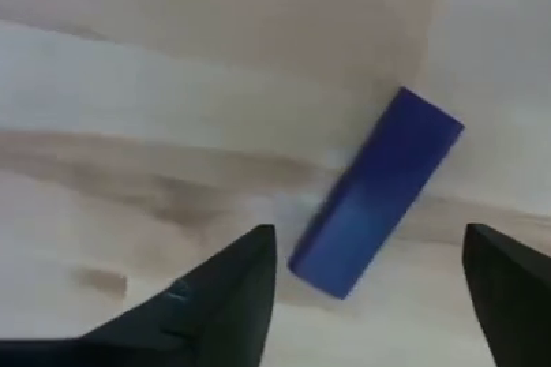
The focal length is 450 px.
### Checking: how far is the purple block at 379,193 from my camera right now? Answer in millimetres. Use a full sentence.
Measured from the camera, the purple block at 379,193 is 151 millimetres away.

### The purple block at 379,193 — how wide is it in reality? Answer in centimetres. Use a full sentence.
The true width of the purple block at 379,193 is 2.5 centimetres.

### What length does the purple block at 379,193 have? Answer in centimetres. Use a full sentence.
Based on the photo, the length of the purple block at 379,193 is estimated at 7.7 centimetres.

